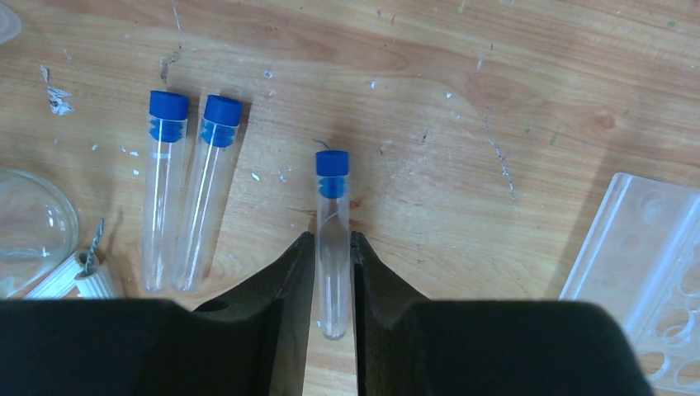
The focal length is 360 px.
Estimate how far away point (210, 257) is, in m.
0.154
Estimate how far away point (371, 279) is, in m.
0.093
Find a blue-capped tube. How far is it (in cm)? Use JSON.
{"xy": [217, 146], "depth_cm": 13.6}
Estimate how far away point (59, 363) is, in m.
0.030
